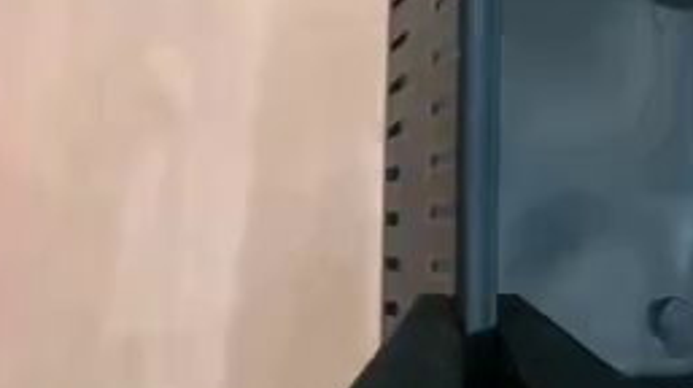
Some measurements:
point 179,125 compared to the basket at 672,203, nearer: basket at 672,203
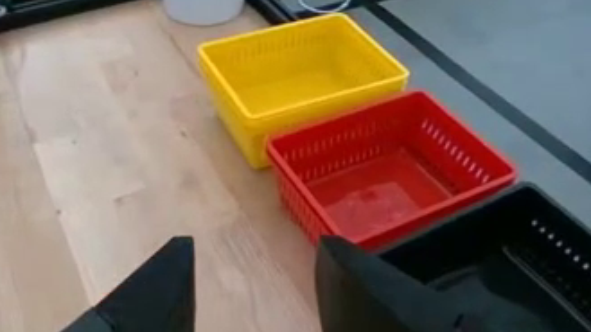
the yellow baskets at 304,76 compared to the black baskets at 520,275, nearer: black baskets
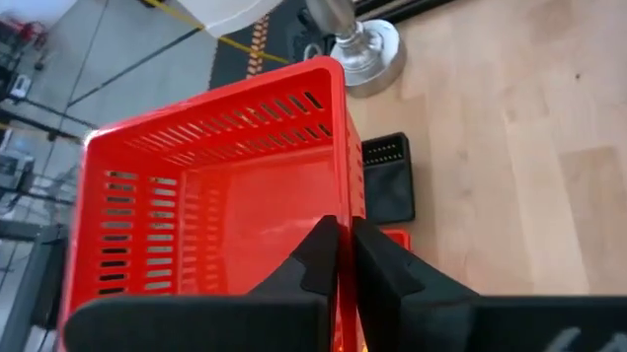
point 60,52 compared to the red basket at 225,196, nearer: red basket at 225,196
